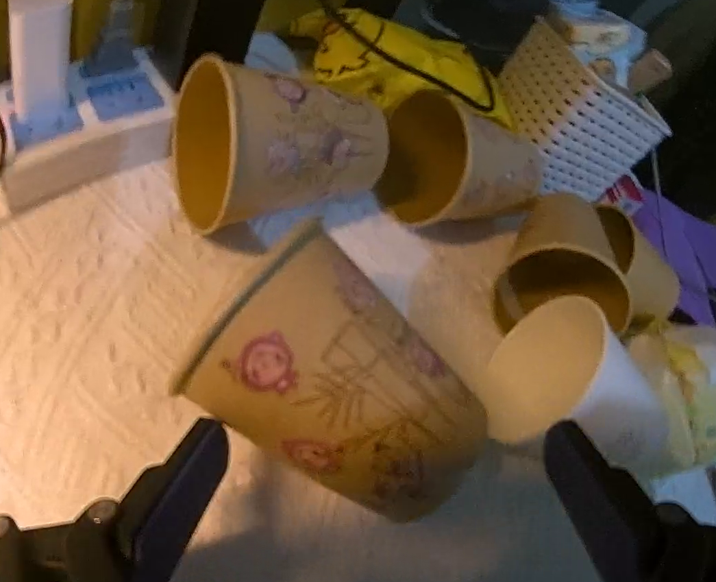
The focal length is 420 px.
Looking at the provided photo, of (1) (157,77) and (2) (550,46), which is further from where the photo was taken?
(2) (550,46)

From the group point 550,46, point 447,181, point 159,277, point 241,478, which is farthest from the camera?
point 550,46

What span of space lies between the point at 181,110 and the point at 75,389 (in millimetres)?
126

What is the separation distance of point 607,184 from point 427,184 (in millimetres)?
169

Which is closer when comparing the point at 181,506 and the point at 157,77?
the point at 181,506

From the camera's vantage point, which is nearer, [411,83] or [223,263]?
[223,263]

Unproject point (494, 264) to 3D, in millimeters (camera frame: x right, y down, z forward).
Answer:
(81, -16, 242)

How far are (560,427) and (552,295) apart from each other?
0.406 feet

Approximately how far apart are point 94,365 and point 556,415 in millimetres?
169

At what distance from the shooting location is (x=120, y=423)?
125 millimetres

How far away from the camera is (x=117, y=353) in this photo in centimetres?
13.6

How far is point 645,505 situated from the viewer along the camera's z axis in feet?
0.209

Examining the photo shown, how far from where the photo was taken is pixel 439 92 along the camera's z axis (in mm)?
190

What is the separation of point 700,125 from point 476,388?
34.21 inches

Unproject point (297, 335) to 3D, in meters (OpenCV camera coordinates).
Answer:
(-0.015, 0.011, 0.100)

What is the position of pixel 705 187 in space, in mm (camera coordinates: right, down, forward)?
(747, -239, 660)

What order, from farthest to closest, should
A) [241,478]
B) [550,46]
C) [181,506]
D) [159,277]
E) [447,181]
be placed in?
1. [550,46]
2. [447,181]
3. [159,277]
4. [241,478]
5. [181,506]

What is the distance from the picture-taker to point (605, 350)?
0.133m

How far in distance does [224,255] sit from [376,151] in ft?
0.269

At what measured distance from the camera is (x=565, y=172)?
26.2cm

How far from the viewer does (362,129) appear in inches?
6.90

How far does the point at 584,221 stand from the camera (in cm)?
19.3

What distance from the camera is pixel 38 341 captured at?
124 mm
